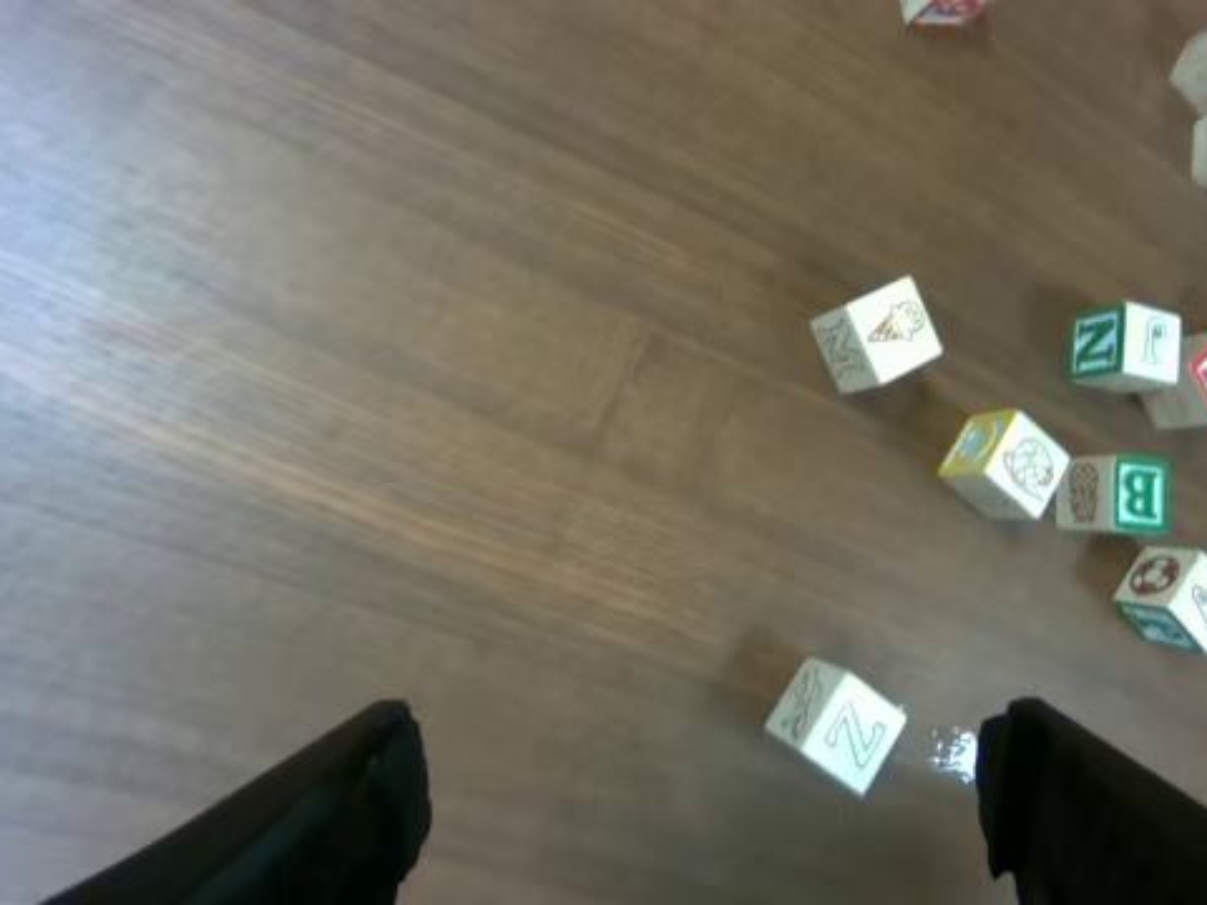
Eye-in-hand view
Taking x as the pixel column, increasing rightward, which object would argmax over x return: the white cube at pixel (833, 720) or the pale cube at pixel (1175, 599)? -> the pale cube
A box must be placed so both the white cube at pixel (833, 720) and the pale cube at pixel (1175, 599) are to its left in the image. Which one should it sit just beside, the pale cube at pixel (1175, 599) or the white cube at pixel (833, 720)? -> the pale cube
